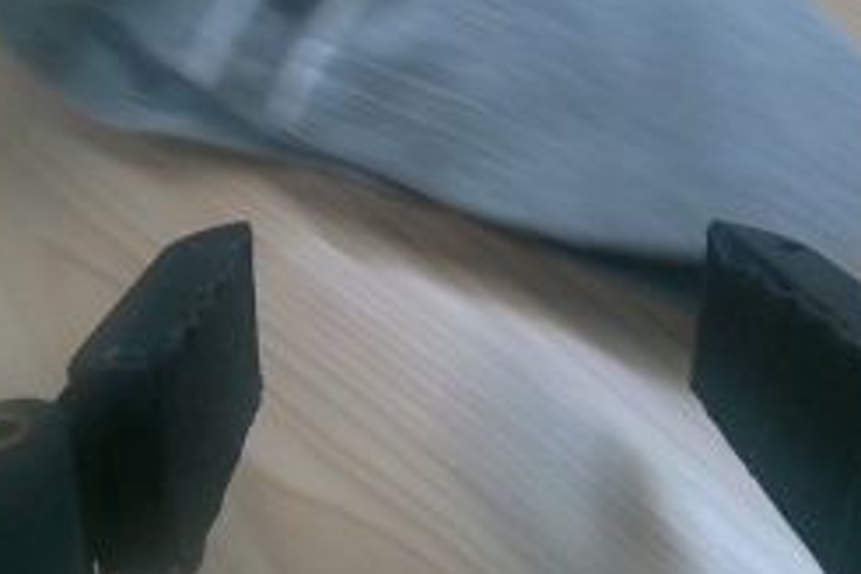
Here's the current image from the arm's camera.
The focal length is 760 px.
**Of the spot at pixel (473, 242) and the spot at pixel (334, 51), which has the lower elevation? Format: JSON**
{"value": "spot at pixel (473, 242)"}

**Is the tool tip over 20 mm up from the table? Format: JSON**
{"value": true}

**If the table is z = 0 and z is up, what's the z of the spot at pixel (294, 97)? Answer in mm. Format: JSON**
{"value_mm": 17}

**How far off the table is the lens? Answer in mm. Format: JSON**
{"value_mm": 139}

